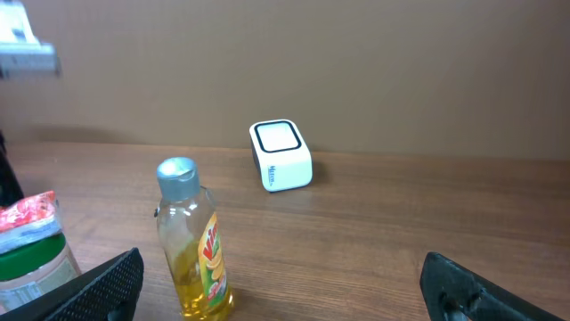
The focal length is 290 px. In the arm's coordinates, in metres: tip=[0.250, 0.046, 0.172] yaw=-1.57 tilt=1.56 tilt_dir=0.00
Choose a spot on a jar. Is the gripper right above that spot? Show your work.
Jar: at (38, 266)
Where the gripper would land: below the picture
Gap right in the picture ~ -0.182 m
Gap up in the picture ~ 0.084 m
Picture right, in the arm's axes = (cos(yaw), sin(yaw)) = (cos(-1.57), sin(-1.57)) = (0.001, -1.000)
Picture up, in the arm's axes = (-sin(yaw), cos(yaw)) = (1.000, 0.001)
Move = gap right * picture right + gap up * picture up = -0.182 * (0.001, -1.000) + 0.084 * (1.000, 0.001) = (0.084, 0.182) m
Goal = tip + move = (0.250, 0.046) + (0.084, 0.182) = (0.334, 0.228) m
Distance to move = sqrt(0.084**2 + 0.182**2) = 0.200 m
Lined up (within 0.02 m)? 0.200 >= 0.02, so no
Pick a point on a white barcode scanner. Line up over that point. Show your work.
White barcode scanner: at (281, 154)
Where the gripper would land: below the picture
Gap right in the picture ~ -0.008 m
Gap up in the picture ~ 0.369 m
Picture right, in the arm's axes = (cos(yaw), sin(yaw)) = (cos(-1.57), sin(-1.57)) = (0.001, -1.000)
Picture up, in the arm's axes = (-sin(yaw), cos(yaw)) = (1.000, 0.001)
Move = gap right * picture right + gap up * picture up = -0.008 * (0.001, -1.000) + 0.369 * (1.000, 0.001) = (0.369, 0.008) m
Goal = tip + move = (0.250, 0.046) + (0.369, 0.008) = (0.619, 0.054) m
Distance to move = sqrt(0.369**2 + 0.008**2) = 0.369 m
Lined up already (within 0.02 m)? 0.369 >= 0.02, so no
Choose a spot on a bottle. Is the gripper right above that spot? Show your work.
Bottle: at (187, 218)
Where the gripper would land: below the picture
Gap right in the picture ~ -0.077 m
Gap up in the picture ~ 0.113 m
Picture right, in the arm's axes = (cos(yaw), sin(yaw)) = (cos(-1.57), sin(-1.57)) = (0.001, -1.000)
Picture up, in the arm's axes = (-sin(yaw), cos(yaw)) = (1.000, 0.001)
Move = gap right * picture right + gap up * picture up = -0.077 * (0.001, -1.000) + 0.113 * (1.000, 0.001) = (0.113, 0.077) m
Goal = tip + move = (0.250, 0.046) + (0.113, 0.077) = (0.363, 0.123) m
Distance to move = sqrt(0.113**2 + 0.077**2) = 0.137 m
Lined up (within 0.02 m)? 0.137 >= 0.02, so no
